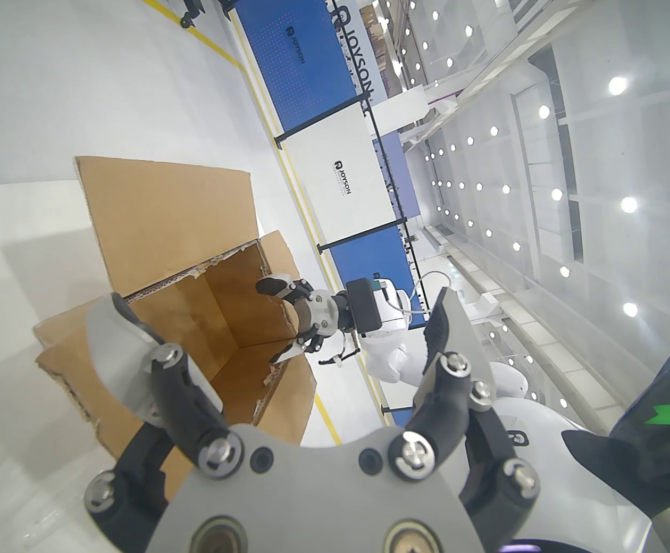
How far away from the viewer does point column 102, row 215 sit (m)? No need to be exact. approx. 0.19 m
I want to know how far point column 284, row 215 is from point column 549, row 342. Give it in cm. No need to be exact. approx. 618 cm
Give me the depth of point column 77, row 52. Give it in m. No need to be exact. approx. 0.91 m
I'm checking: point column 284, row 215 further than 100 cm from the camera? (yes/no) yes
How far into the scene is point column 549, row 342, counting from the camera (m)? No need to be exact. approx. 5.47 m
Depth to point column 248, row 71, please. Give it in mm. approx. 2752 mm
